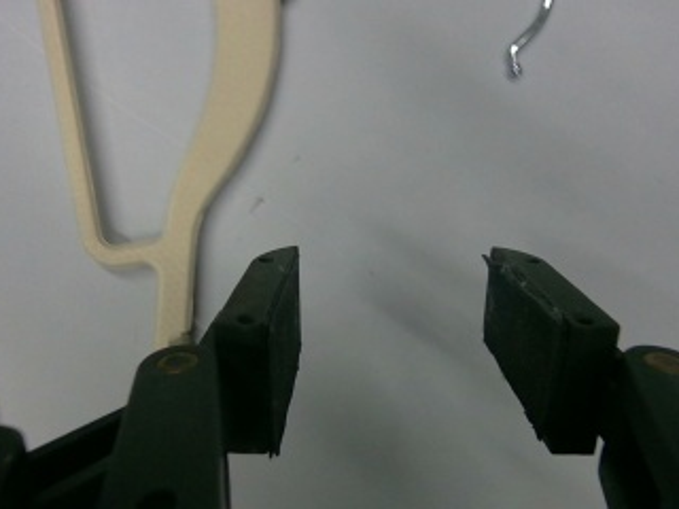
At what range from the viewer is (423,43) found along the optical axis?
0.138m

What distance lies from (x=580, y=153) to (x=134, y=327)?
151 mm

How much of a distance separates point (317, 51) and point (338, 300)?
0.077 metres

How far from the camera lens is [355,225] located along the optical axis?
14.4cm

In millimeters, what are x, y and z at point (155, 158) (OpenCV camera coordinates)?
(-58, -31, 147)

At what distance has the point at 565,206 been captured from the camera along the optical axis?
0.454 feet

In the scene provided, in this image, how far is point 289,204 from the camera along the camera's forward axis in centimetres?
14.5

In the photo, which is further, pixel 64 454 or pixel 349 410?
pixel 349 410

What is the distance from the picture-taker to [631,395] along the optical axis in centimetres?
6.2

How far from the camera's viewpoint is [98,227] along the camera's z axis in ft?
0.494

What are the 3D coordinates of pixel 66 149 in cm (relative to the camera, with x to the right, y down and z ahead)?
(-8.6, -3.3, 14.8)

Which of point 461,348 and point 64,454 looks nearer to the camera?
point 64,454

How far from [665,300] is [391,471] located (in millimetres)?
103

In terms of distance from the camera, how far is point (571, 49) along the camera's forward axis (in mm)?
134

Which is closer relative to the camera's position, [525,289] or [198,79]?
[525,289]

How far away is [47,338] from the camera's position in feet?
0.512

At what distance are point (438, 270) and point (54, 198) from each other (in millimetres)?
125

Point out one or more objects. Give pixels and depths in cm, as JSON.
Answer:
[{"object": "hook", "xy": [527, 37], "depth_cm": 13.5}]
